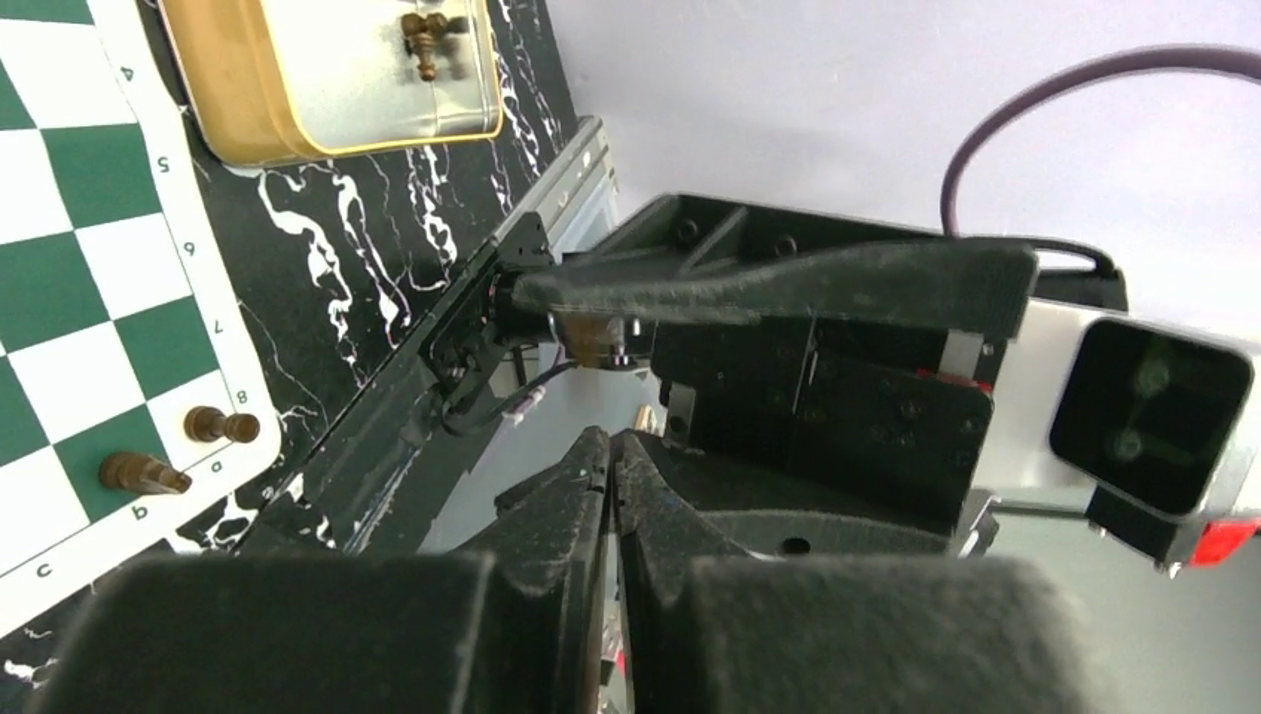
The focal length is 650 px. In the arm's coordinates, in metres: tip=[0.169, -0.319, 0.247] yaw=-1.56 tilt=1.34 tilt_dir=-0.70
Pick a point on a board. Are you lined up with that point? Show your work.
Board: at (124, 338)
Where the gripper would land if lowered vertically: (5, 400)
Error right in the image: about 0.040 m
Error up in the image: about 0.022 m
Image right, in the arm's axes = (cos(yaw), sin(yaw)) = (cos(-1.56), sin(-1.56)) = (0.011, -1.000)
Image up, in the arm's axes = (-sin(yaw), cos(yaw)) = (1.000, 0.011)
Move = error right * image right + error up * image up = 0.040 * (0.011, -1.000) + 0.022 * (1.000, 0.011) = (0.022, -0.040) m
Goal = tip + move = (0.169, -0.319) + (0.022, -0.040) = (0.191, -0.359) m
Distance to move = sqrt(0.022^2 + (-0.040)^2) = 0.046 m
Lined up (within 0.02 m)? 0.046 >= 0.02, so no
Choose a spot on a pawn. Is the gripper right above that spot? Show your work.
Pawn: at (207, 424)
Where the gripper would land if lowered vertically: (5, 400)
Error right in the image: about 0.069 m
Error up in the image: about -0.018 m
Image right, in the arm's axes = (cos(yaw), sin(yaw)) = (cos(-1.56), sin(-1.56)) = (0.011, -1.000)
Image up, in the arm's axes = (-sin(yaw), cos(yaw)) = (1.000, 0.011)
Move = error right * image right + error up * image up = 0.069 * (0.011, -1.000) + (-0.018) * (1.000, 0.011) = (-0.017, -0.069) m
Goal = tip + move = (0.169, -0.319) + (-0.017, -0.069) = (0.152, -0.388) m
Distance to move = sqrt((-0.017)^2 + (-0.069)^2) = 0.071 m
Lined up (within 0.02 m)? 0.071 >= 0.02, so no
